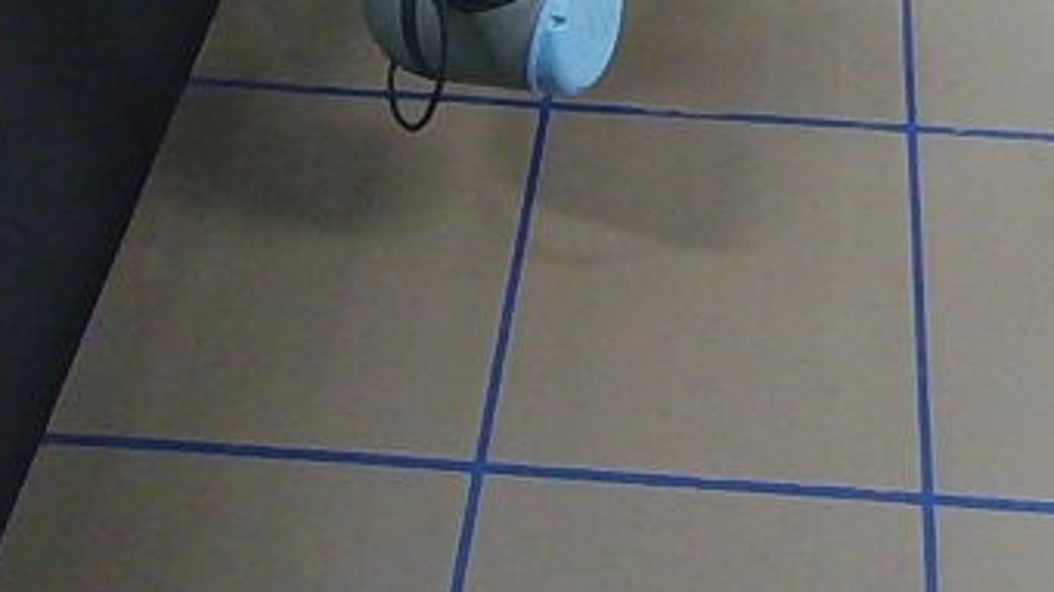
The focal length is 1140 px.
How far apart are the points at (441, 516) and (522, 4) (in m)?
0.461
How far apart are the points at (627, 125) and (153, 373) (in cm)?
51.8
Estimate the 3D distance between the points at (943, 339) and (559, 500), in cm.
38.7
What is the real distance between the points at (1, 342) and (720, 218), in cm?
67.6
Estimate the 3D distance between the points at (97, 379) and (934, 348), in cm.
78.1
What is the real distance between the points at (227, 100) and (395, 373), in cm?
39.3
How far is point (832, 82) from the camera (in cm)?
126.8
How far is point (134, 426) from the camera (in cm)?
103.9
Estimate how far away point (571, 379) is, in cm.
106.7
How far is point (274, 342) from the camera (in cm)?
108.9
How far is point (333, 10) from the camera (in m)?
1.320
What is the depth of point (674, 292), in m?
1.120
